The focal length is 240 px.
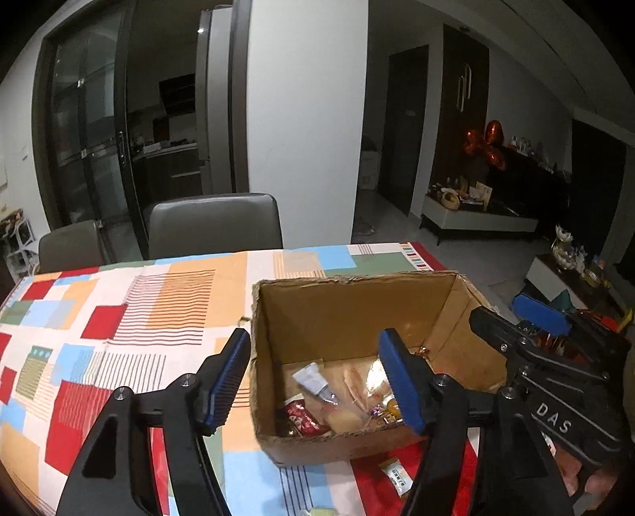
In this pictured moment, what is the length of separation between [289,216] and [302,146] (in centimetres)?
40.1

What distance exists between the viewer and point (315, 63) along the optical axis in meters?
0.869

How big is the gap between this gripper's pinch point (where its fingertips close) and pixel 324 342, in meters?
0.168

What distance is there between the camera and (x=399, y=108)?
8.079 feet

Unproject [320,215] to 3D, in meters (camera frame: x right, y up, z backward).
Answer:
(0.036, 0.311, -1.379)

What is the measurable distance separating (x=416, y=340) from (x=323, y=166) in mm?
1107

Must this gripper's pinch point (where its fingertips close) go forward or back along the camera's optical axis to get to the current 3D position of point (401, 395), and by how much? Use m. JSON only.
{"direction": "back", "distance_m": 0.052}

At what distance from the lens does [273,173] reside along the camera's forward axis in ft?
3.882

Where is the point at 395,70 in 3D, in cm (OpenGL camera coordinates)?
(105.3, 258.4, -224.5)

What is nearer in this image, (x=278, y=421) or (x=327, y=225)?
(x=278, y=421)

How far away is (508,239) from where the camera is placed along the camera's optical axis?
2447 mm

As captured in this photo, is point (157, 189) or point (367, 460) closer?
point (367, 460)

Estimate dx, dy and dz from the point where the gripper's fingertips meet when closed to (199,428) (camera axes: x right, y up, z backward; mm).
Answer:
(-36, -15, 72)

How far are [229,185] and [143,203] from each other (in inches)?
91.05

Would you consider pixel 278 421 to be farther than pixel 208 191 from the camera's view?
No

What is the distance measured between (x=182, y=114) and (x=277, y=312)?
3.699 m

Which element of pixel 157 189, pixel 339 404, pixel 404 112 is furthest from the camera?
pixel 157 189

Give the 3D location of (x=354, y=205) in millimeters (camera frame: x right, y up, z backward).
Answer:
(230, 375, -1376)

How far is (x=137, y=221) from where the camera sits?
1220 millimetres

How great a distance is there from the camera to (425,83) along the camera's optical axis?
1815mm

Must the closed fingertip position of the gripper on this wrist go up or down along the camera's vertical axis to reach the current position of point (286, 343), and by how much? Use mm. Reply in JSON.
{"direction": "down", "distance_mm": 53}

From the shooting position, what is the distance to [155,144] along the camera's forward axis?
2.306 meters

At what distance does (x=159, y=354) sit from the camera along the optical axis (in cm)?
30.9

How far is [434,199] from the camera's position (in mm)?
2099

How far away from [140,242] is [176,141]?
7.180ft

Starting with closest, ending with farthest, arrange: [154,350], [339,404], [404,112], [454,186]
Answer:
[339,404] → [154,350] → [454,186] → [404,112]

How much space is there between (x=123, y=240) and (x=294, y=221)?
1.211 metres
